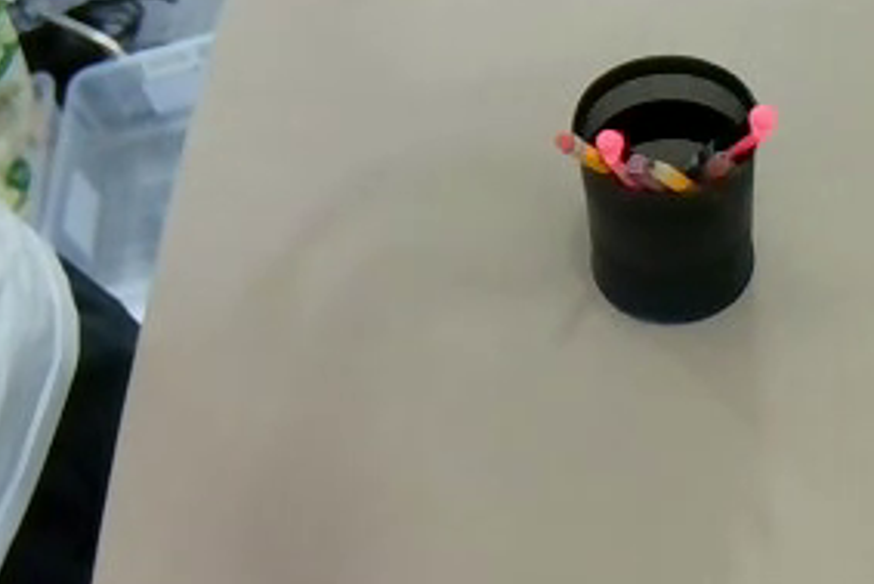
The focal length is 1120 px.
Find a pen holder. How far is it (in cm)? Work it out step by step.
Position in the image: (671, 251)
Endpoints: (659, 60), (674, 322)
Apparent span = √((674 - 659)² + (322 - 60)²) = 262 px
Physical span ≈ 12.3 cm
Depth = focal length · physical span / apparent span = 1120 · 12.3 / 262 = 52.6 cm
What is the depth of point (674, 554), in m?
0.48
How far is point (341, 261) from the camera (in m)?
0.58
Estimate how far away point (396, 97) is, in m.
0.63
